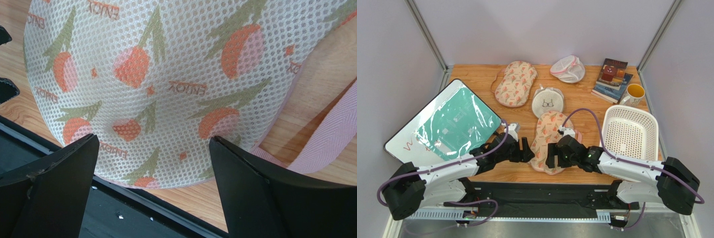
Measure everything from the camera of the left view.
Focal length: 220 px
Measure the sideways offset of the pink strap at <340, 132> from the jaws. That's 12.2cm to the right.
